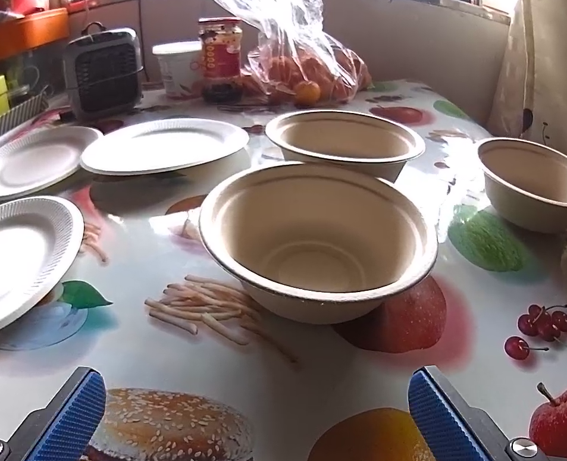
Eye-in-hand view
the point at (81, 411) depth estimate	8.0 cm
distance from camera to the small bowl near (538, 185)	30.5 cm
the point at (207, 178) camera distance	32.8 cm
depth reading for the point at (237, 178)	22.9 cm
